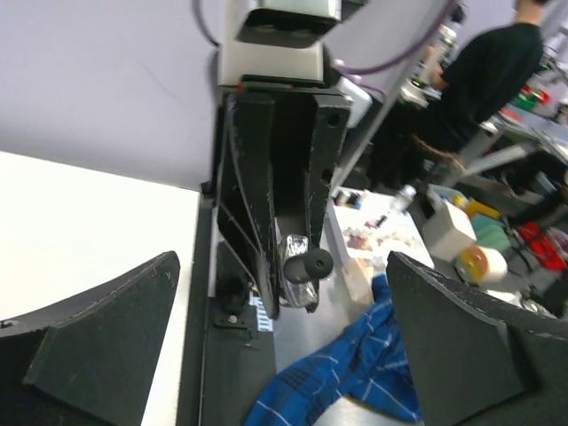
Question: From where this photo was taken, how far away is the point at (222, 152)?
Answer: The point at (222, 152) lies at roughly 8.4 in from the camera.

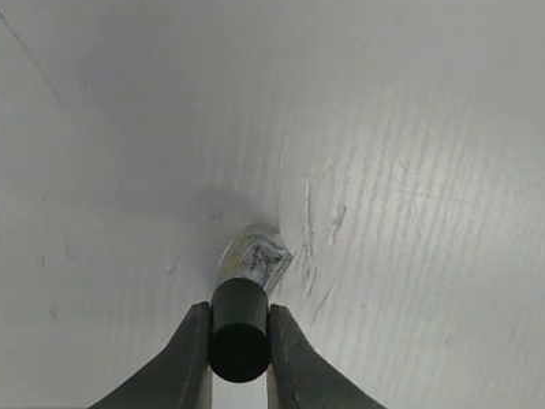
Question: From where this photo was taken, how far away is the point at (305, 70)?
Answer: The point at (305, 70) lies at roughly 6.5 in from the camera.

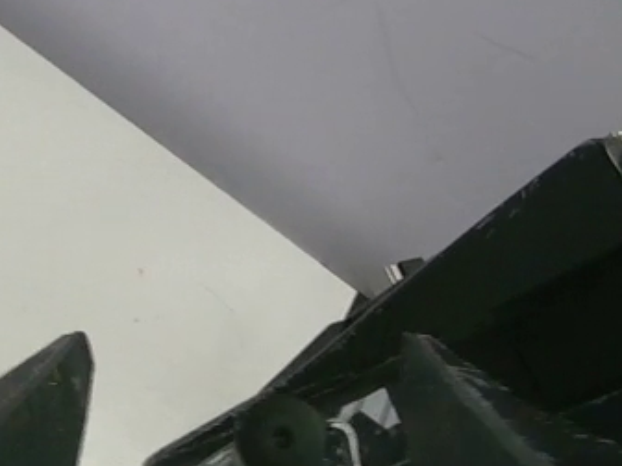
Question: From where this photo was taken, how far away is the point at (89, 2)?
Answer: The point at (89, 2) lies at roughly 32.4 in from the camera.

